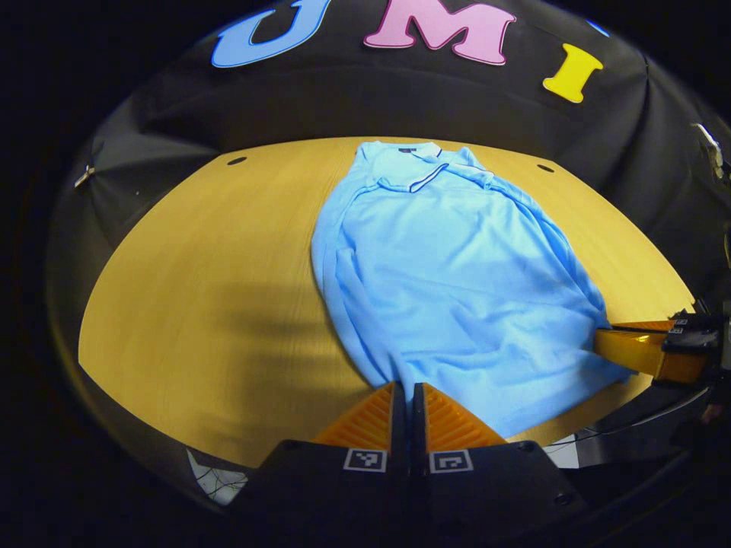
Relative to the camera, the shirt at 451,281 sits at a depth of 21.2 cm.
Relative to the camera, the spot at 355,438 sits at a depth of 7.9 cm.
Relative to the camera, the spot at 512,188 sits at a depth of 32.6 cm.
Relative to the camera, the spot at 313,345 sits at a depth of 17.6 cm.
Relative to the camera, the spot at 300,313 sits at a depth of 19.7 cm.
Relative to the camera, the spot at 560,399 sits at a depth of 11.9 cm.
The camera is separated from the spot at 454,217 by 28.1 cm.
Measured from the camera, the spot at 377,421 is 9.3 cm away.
